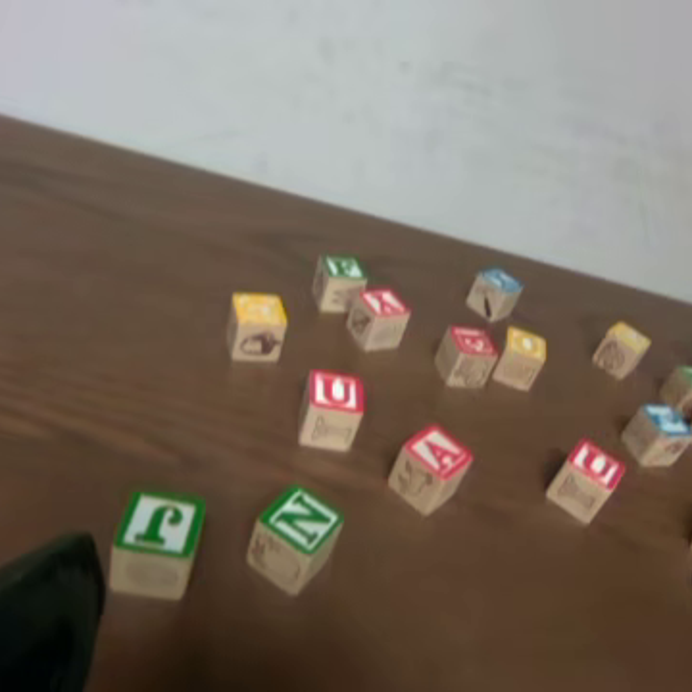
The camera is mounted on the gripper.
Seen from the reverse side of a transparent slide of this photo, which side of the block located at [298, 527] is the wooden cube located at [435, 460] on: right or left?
left
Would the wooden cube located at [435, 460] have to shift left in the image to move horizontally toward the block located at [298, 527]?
yes
